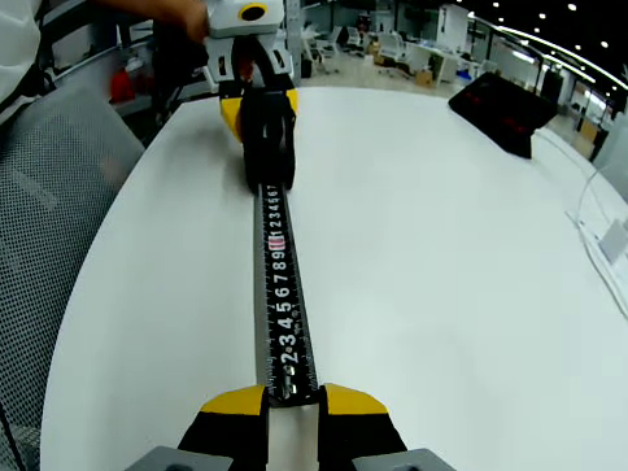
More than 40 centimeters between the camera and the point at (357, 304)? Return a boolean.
False
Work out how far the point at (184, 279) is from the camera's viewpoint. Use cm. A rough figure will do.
Approx. 17 centimeters.
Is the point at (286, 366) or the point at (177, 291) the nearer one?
The point at (286, 366).
